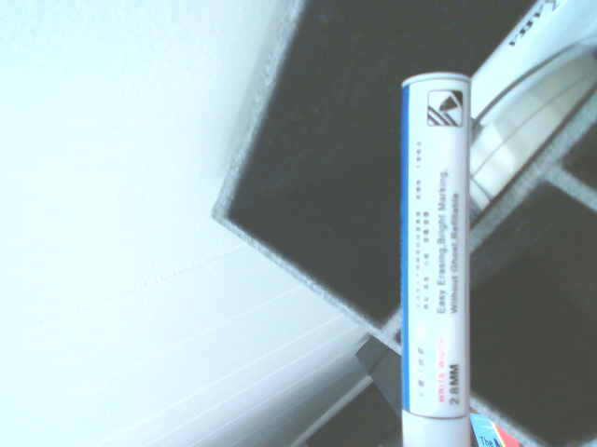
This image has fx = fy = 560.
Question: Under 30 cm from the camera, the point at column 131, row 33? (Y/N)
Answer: Y

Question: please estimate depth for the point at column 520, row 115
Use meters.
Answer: 0.160 m

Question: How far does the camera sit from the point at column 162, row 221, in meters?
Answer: 0.218 m

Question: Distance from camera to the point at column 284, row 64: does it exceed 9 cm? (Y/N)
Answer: Y

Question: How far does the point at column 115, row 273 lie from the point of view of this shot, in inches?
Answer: 9.0 in

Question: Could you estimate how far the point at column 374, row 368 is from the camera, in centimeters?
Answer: 82.9 cm

